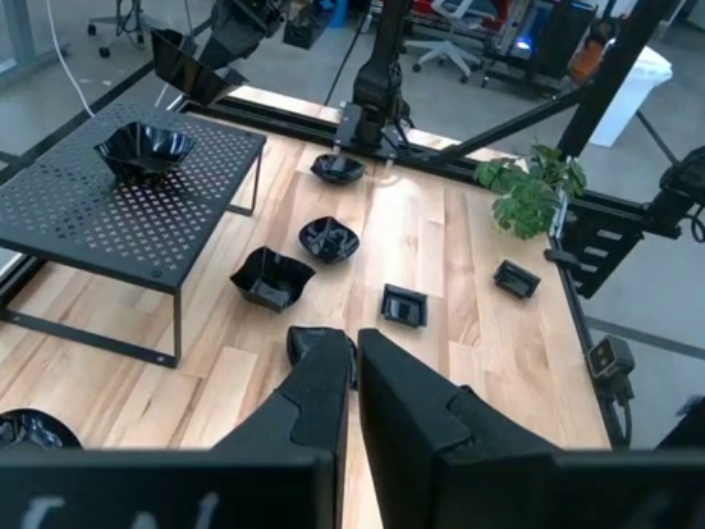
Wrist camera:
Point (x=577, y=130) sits 89.7 cm from the camera.
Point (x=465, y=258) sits 80.5 cm from the camera.
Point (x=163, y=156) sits 53.6 cm from the camera.
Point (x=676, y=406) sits 192.1 cm from the camera.
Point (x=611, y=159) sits 336.2 cm from the camera.
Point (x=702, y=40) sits 560.7 cm from the camera.
